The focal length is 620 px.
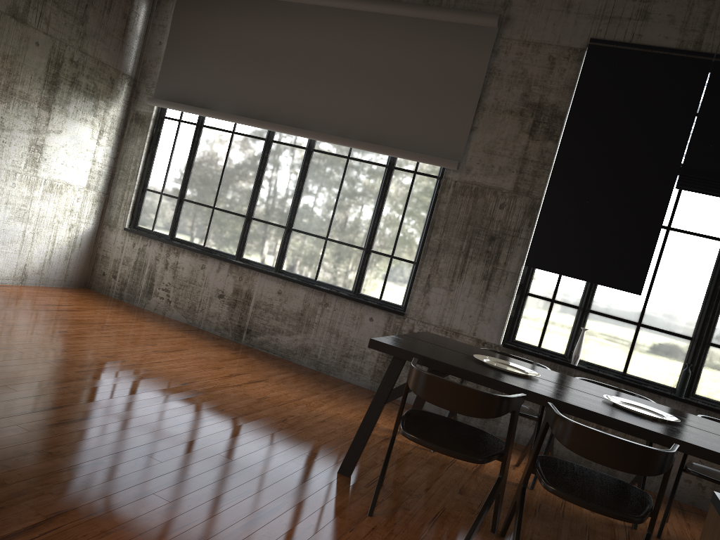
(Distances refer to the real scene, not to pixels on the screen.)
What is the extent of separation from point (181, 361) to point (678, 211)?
5.32m

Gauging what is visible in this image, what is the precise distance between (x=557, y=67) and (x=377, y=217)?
2.60 m

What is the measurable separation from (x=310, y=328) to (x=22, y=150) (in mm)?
4044

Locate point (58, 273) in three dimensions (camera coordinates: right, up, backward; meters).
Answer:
(-4.08, 0.22, -8.44)

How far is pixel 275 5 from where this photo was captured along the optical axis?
798cm

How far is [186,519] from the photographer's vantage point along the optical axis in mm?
3255

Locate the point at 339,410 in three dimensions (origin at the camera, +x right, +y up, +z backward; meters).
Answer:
(-0.20, -1.19, -6.17)

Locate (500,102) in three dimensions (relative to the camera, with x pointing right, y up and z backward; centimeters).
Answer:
(157, 210, -698)

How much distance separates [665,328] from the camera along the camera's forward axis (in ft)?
21.0

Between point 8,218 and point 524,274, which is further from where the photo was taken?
point 8,218

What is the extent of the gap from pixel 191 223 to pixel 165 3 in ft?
10.2

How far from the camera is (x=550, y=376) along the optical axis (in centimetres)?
507

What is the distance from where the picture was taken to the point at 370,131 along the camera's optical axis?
7.47m

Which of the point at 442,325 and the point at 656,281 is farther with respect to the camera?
the point at 442,325

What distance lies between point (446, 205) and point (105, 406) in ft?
14.0

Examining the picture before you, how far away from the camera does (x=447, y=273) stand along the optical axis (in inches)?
281

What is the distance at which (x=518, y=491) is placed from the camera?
3.98 metres

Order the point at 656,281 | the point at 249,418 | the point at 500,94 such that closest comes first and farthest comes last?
1. the point at 249,418
2. the point at 656,281
3. the point at 500,94

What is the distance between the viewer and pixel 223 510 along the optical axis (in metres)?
3.46

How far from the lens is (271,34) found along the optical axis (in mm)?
7985

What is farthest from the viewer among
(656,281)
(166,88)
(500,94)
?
(166,88)

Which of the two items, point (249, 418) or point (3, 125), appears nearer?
point (249, 418)

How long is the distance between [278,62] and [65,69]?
2.60m
